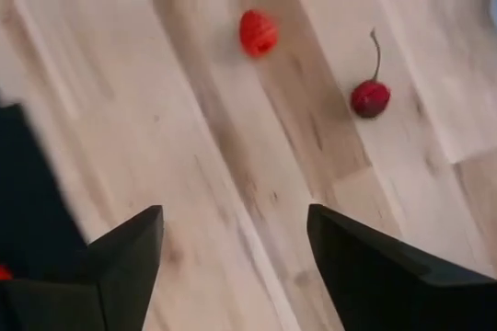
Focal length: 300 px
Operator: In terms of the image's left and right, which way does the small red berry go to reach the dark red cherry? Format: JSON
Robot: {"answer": "right"}
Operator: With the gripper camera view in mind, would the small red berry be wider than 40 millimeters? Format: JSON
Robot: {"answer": false}
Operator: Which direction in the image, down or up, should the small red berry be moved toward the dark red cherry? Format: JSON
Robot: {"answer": "down"}
